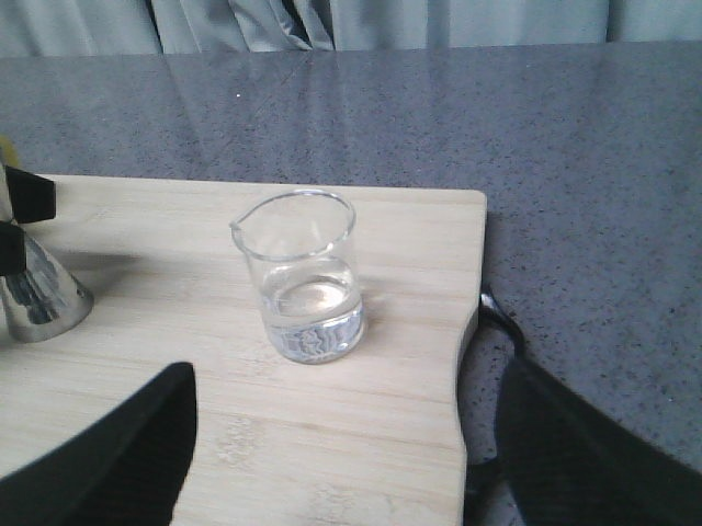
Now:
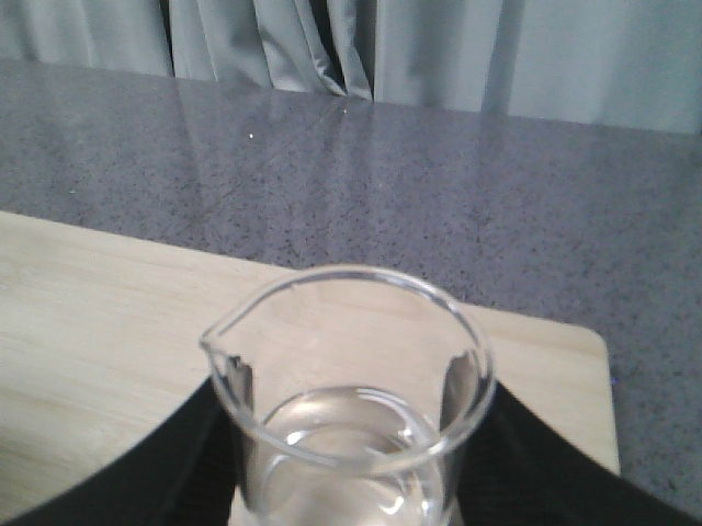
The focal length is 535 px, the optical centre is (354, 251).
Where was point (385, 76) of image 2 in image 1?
[341, 27]
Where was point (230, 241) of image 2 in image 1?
[237, 175]
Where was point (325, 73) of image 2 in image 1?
[291, 33]
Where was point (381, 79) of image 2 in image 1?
[338, 31]
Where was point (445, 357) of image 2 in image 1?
moved
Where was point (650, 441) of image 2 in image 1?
[514, 249]
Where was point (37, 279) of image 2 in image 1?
[115, 212]
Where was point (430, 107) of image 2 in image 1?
[383, 50]
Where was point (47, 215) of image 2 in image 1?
[100, 176]
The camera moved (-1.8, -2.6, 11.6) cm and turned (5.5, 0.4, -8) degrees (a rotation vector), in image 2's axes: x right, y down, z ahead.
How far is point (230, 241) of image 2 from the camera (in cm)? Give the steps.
Match in image 1: (237, 175)
Lens distortion: small
With the camera's turn undone = (237, 175) rotated by (-5.5, -0.4, 8) degrees = (242, 211)
Disparity in y = 211 − 241 = -30 px
Pixels from centre = 211 − 251 = -40 px
Depth = (focal length × move down − pixels from centre × move ahead) / disparity = (535 × (-2.6) − (-40) × 11.6) / (-30) = (-1391 − (-464)) / (-30) = -927 / (-30) = 30.9 cm
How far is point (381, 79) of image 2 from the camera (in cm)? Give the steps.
Match in image 1: (338, 31)
Lens distortion: small
With the camera's turn undone = (338, 31) rotated by (-5.5, -0.4, 8) degrees = (361, 88)
Disparity in x = 361 − 381 = -20 px
Pixels from centre = 361 − 354 = 7 px
Depth = (focal length × move right − pixels from centre × move ahead) / disparity = (535 × (-1.8) − 7 × 11.6) / (-20) = (-963 − 81.2) / (-20) = -1044.2 / (-20) = 52.2 cm
